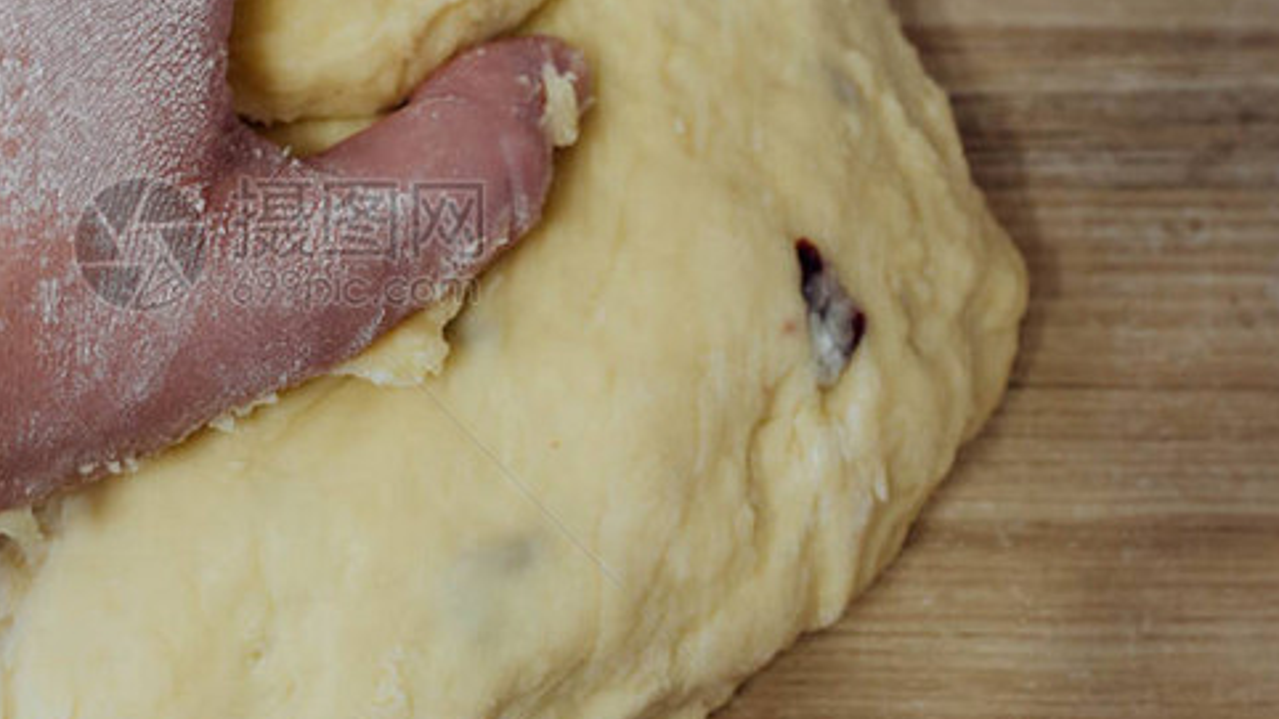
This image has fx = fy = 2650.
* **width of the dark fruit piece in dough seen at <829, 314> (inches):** 0.3
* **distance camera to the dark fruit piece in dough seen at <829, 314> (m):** 0.365
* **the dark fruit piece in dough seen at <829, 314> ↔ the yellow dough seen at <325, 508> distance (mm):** 79
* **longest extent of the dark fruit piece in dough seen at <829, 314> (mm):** 19
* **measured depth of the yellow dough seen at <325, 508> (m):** 0.337
